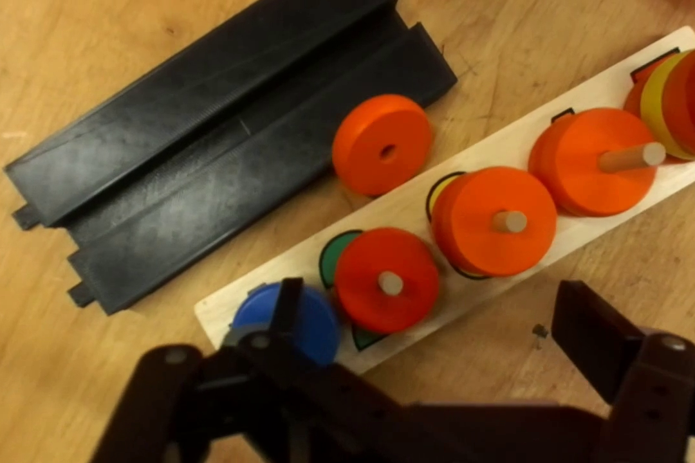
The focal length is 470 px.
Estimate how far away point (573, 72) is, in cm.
18.6
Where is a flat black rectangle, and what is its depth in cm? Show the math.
Location: (148, 145)
Edges: (179, 53), (218, 114)
Apparent size = √((218 - 179)² + (114 - 53)²) = 72 px
Real size ≈ 2.5 cm
Distance from the camera = focal length · real size / apparent size = 470 · 2.5 / 72 = 16.3 cm
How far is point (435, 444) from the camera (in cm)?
7.5
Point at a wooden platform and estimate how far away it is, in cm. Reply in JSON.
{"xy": [499, 152], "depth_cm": 17.3}
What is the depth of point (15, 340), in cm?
17.6
